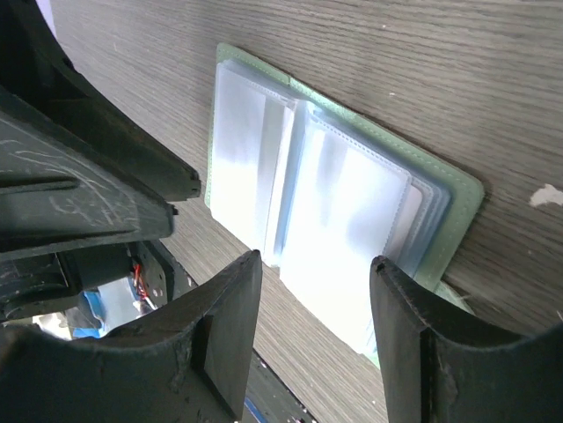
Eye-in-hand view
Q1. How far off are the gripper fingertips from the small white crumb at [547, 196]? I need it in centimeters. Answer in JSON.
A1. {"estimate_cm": 8.3}

